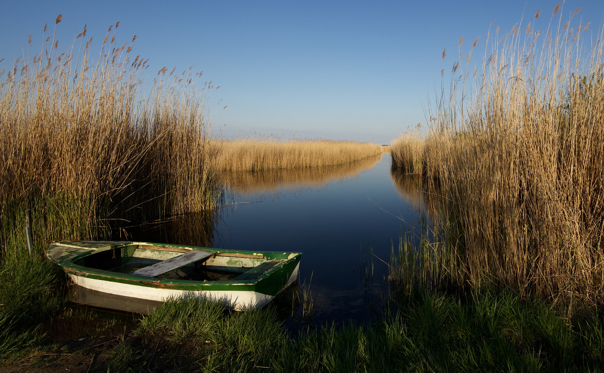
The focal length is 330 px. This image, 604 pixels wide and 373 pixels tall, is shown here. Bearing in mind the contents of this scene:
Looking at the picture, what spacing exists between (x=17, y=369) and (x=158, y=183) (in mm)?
5003

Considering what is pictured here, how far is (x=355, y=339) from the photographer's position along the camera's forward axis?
2518 mm

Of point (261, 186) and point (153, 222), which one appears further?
point (261, 186)

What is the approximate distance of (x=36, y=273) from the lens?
3666 mm

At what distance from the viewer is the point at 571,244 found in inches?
105

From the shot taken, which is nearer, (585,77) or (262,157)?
(585,77)

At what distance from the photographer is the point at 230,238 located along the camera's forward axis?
6211mm

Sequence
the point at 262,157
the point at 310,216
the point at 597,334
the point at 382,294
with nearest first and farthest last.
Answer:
the point at 597,334, the point at 382,294, the point at 310,216, the point at 262,157

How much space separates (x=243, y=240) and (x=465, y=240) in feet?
12.8

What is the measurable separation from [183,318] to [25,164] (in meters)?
3.25

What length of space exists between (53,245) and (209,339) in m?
2.79

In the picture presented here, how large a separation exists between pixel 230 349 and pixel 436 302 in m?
1.77

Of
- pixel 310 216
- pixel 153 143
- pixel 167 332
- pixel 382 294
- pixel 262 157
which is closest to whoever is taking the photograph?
pixel 167 332

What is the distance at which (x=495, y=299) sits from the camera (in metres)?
2.71

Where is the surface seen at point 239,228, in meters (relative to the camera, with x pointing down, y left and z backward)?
(0.88, 1.32, -6.92)

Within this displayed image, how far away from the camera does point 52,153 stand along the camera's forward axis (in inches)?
174

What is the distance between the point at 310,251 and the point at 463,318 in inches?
121

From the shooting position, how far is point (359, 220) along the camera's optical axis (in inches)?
294

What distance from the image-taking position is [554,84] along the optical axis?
289 centimetres

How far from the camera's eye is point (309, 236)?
6.32 metres

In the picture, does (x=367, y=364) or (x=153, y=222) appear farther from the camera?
(x=153, y=222)

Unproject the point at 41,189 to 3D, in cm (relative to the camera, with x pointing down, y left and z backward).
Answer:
(4, 342, -436)

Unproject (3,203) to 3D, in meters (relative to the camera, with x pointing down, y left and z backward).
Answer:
(0.21, 3.72, -4.12)
